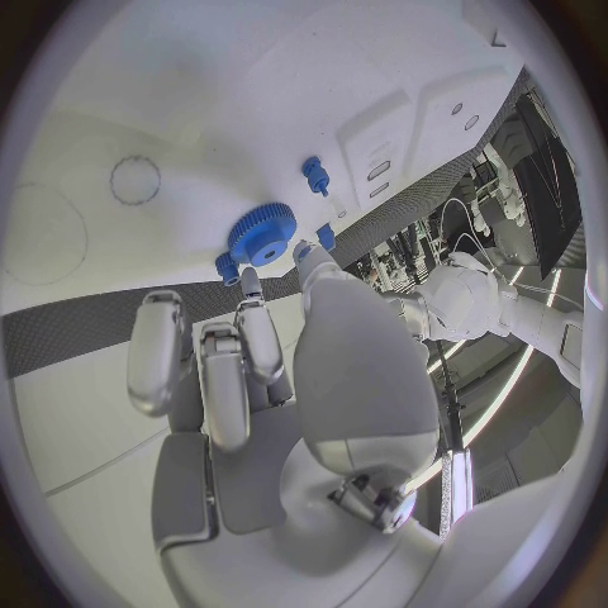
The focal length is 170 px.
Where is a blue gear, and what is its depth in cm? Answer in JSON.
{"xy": [262, 234], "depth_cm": 12.7}
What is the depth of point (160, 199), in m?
0.064
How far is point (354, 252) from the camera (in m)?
0.465
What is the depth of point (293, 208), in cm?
14.1
